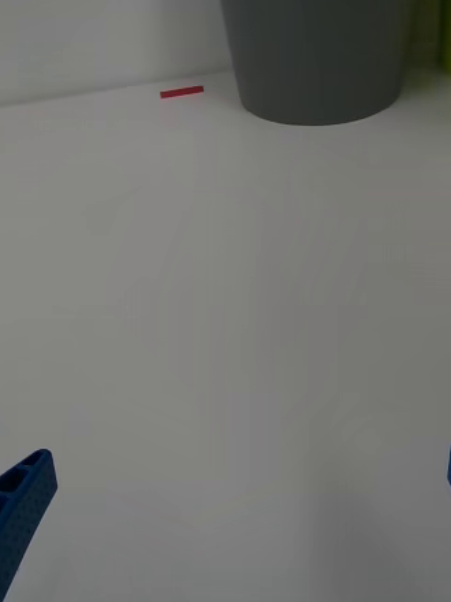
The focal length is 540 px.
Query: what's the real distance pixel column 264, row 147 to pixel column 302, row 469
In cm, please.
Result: 30.6 cm
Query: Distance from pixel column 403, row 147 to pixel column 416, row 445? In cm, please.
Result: 28.2 cm
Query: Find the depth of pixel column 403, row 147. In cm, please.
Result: 42.8 cm
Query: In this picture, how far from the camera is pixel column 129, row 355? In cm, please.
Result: 28.7 cm
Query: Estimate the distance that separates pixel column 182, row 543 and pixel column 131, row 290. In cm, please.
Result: 16.1 cm
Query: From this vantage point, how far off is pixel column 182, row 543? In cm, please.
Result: 20.7 cm
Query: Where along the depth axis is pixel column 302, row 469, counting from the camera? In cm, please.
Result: 22.4 cm
